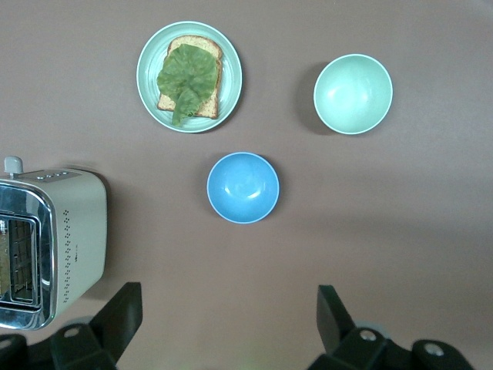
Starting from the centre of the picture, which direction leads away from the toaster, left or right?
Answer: right
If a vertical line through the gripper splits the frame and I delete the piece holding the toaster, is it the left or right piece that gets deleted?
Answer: left
